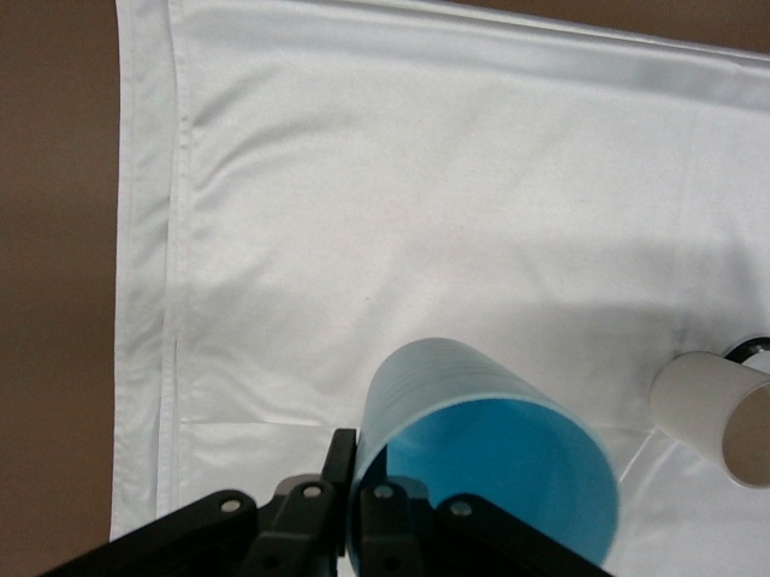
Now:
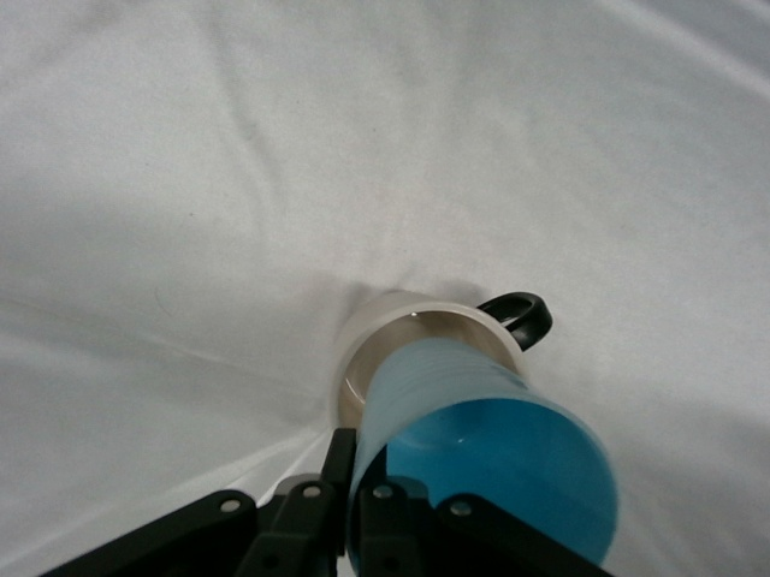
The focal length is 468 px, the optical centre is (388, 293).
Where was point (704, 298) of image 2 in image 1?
out of view
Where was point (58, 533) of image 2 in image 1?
hidden
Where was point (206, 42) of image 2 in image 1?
[523, 242]
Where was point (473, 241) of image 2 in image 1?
[709, 308]
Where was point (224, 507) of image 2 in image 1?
on the gripper
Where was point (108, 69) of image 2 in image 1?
[470, 278]
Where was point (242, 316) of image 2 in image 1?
[576, 397]
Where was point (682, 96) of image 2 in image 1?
out of view
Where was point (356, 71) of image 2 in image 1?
[617, 228]
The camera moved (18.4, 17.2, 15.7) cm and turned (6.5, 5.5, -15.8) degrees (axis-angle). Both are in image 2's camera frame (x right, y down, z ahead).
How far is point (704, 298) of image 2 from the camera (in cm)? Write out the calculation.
Match in image 1: out of view, so can't triangulate
Depth by eye ≈ 31.8 cm
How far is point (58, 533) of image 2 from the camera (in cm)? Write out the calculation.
Match in image 1: hidden, so can't triangulate
Depth by eye ≈ 28.0 cm
